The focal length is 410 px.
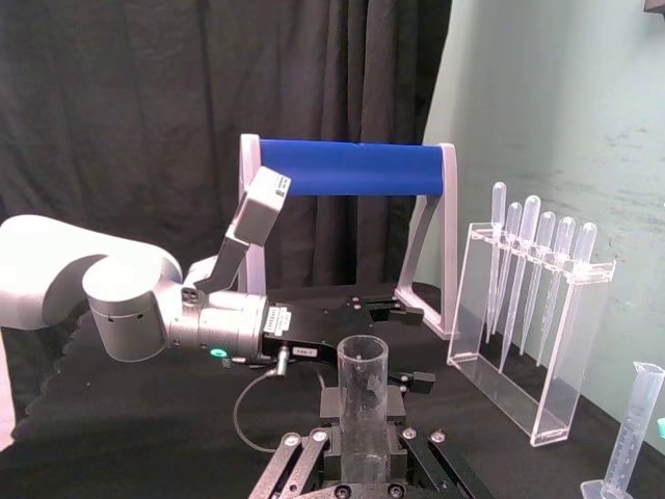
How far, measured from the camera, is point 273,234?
3.822 ft

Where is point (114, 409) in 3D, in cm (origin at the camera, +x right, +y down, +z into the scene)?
(-23.5, 16.2, 43.0)

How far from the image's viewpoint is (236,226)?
278mm

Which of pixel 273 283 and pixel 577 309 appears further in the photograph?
pixel 273 283

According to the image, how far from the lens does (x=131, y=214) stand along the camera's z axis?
3.789 feet

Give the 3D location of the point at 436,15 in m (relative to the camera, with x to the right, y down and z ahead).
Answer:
(0.248, -0.597, 1.005)

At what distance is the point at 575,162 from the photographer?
0.802 metres

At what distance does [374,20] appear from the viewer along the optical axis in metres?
0.809

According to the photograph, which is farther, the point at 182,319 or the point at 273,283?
the point at 273,283

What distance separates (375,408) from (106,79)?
1203 millimetres

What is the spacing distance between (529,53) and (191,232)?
3.191ft

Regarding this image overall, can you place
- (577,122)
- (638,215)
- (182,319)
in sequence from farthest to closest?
(577,122) → (638,215) → (182,319)

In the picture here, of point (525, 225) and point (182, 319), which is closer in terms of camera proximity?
point (182, 319)

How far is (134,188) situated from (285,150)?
0.808 m

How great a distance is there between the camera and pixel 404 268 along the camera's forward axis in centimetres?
71.3

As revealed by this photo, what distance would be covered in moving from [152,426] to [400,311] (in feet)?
0.897

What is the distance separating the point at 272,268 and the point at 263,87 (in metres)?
0.496

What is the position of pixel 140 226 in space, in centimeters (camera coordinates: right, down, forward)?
(-56.1, -8.6, 116.7)

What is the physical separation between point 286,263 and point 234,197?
0.786 ft

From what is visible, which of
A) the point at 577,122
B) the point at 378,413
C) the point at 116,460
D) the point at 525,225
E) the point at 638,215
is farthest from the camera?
the point at 577,122

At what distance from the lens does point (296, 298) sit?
724 millimetres

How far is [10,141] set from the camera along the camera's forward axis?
105.3 centimetres

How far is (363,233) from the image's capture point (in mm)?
933
